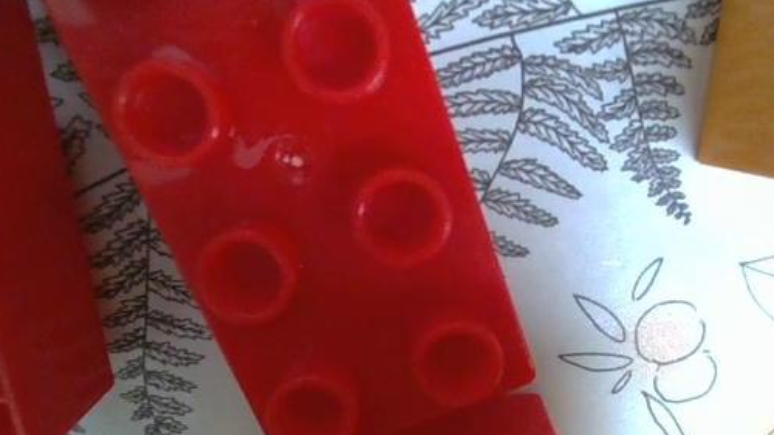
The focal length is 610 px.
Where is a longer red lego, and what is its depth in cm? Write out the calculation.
Location: (285, 186)
Endpoints: (142, 196), (440, 95)
Apparent size = √((440 - 142)² + (196 - 95)²) = 315 px
Actual size ≈ 3.1 cm
Distance from the camera = focal length · actual size / apparent size = 610 · 3.1 / 315 = 6.0 cm
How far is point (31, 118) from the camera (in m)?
0.07
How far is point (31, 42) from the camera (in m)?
0.07
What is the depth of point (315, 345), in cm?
6.4
